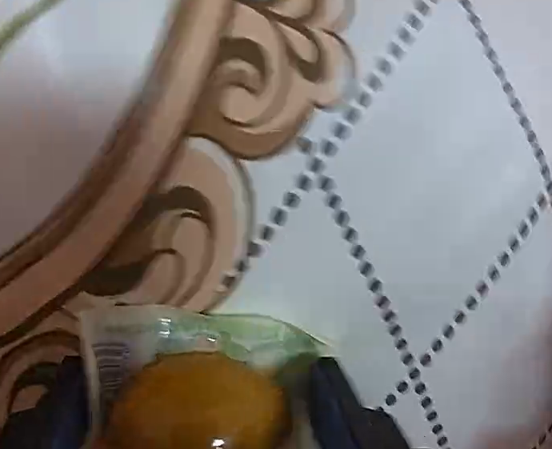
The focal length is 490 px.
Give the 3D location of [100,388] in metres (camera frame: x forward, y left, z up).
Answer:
(0.093, 0.036, -0.034)

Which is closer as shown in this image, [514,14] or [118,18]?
[118,18]

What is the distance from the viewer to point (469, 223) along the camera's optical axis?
0.110 meters

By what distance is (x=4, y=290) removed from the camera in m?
0.085

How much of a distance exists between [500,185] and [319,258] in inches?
1.96

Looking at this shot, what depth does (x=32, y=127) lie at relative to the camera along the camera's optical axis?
0.081 meters

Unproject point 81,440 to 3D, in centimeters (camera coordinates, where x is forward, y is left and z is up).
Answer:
(8.7, 3.8, -4.4)

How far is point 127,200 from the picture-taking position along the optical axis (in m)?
0.092

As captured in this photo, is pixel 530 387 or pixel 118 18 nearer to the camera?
pixel 118 18

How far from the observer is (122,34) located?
8.6cm

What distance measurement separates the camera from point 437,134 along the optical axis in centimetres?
10.7

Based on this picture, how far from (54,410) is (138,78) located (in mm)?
64

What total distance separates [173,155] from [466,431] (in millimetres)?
104

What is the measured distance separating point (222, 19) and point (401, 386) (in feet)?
0.302

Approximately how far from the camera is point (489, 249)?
0.369ft

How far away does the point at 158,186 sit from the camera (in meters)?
0.094
